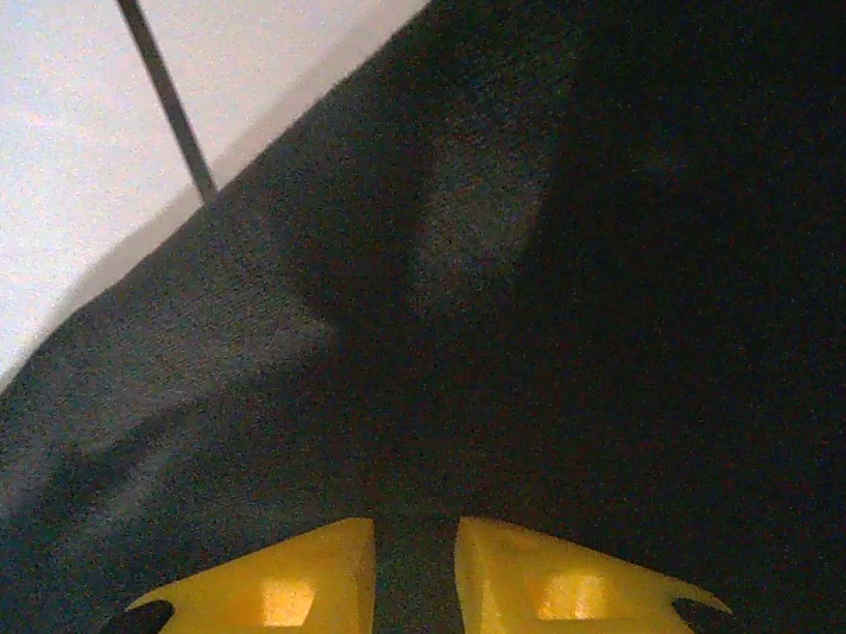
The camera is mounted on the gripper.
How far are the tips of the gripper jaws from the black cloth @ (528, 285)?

0.048 m

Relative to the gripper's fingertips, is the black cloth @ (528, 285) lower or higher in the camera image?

higher

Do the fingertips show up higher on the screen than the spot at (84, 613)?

yes

